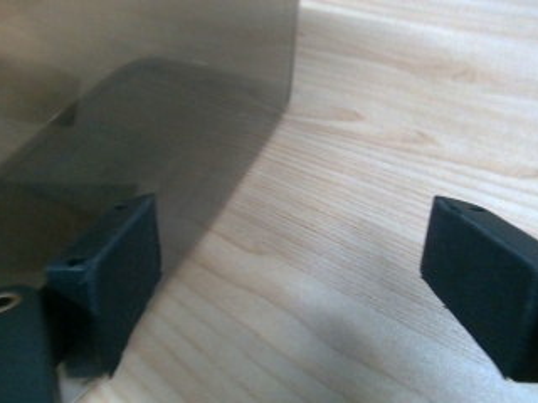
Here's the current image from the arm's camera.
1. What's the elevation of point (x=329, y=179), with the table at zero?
0.0 centimetres
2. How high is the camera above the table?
13.0 centimetres
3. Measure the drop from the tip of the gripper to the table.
3.6 centimetres
